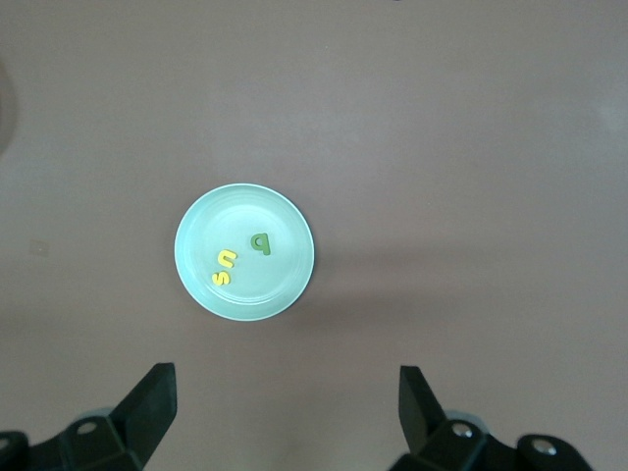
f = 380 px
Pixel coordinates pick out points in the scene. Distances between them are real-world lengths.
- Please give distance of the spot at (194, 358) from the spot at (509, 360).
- Around 48.2 centimetres.
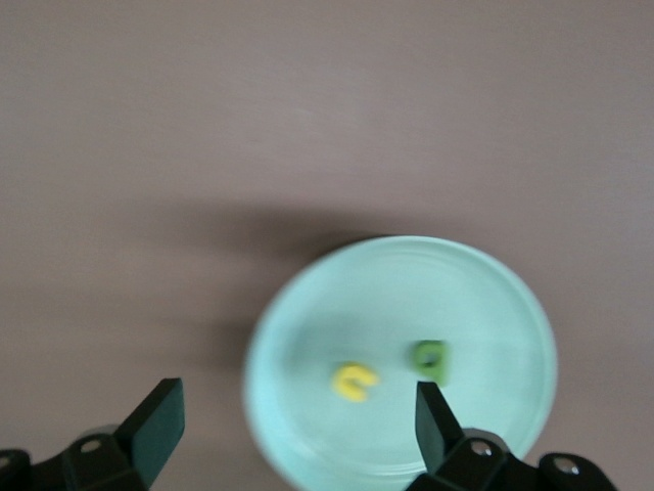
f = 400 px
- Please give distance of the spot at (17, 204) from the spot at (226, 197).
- Around 13.5 centimetres.
